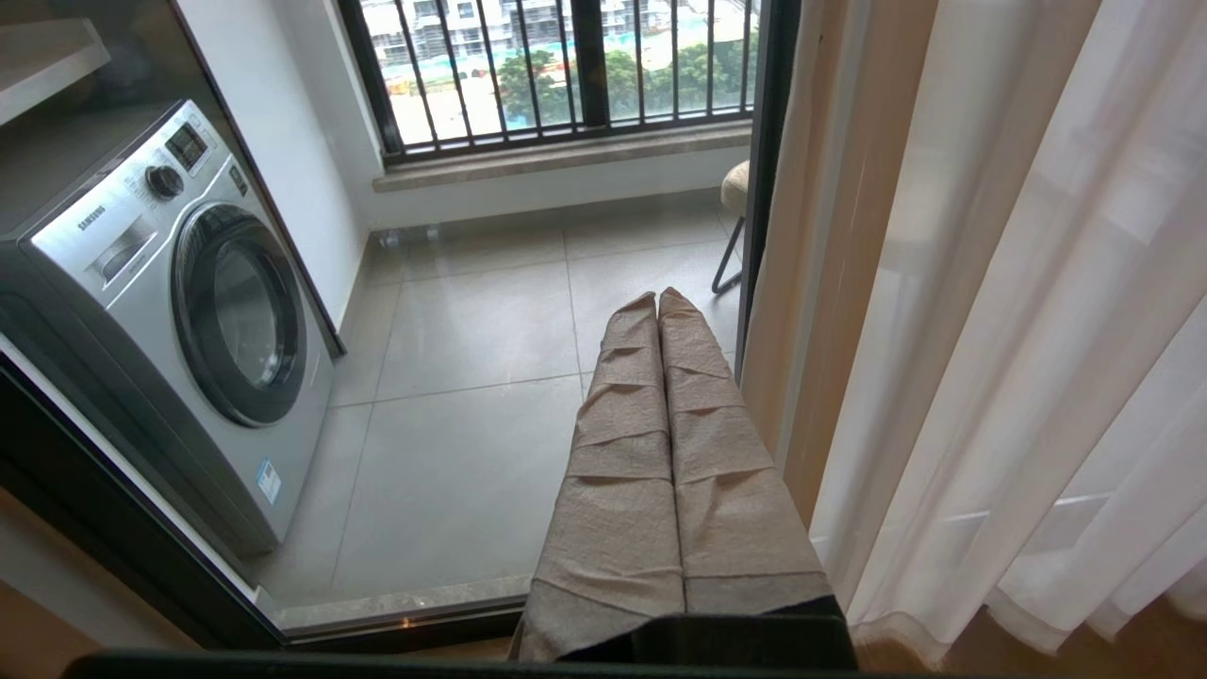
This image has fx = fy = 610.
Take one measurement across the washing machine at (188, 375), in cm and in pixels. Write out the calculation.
Actual size ≈ 92.2 cm
Opposite edges: (55, 122), (277, 544)
Size in the image = √((277 − 55)² + (544 − 122)²) = 477 px
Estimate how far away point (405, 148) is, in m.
2.051
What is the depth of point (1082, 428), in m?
0.673
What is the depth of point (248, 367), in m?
1.244
